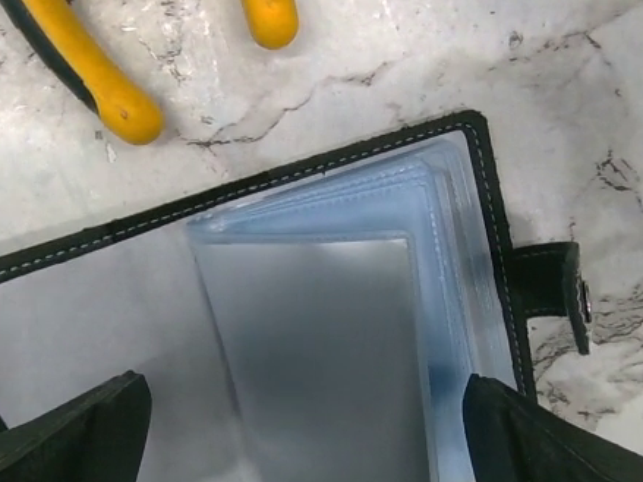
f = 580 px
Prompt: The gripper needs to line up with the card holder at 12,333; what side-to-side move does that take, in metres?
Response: left: 0.074 m

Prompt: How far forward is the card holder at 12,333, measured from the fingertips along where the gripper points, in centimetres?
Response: 0.8 cm

